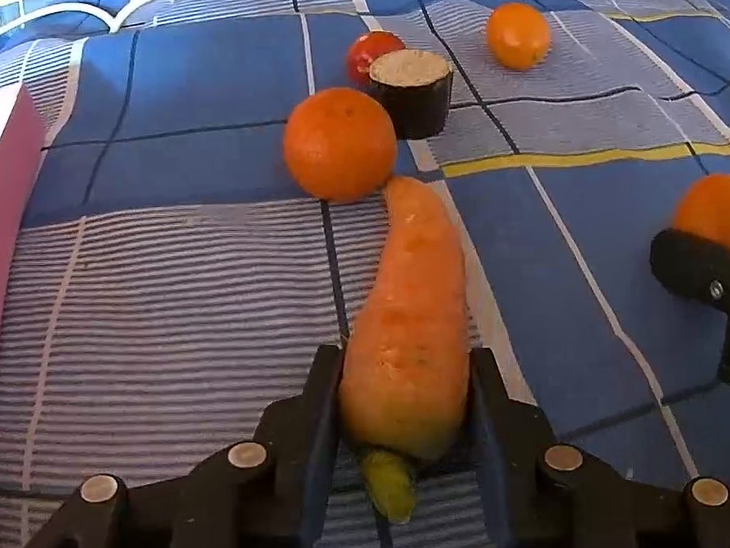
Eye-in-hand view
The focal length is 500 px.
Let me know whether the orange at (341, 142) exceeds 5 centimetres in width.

No.

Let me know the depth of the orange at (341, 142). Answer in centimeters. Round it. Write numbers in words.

Sixteen centimetres.

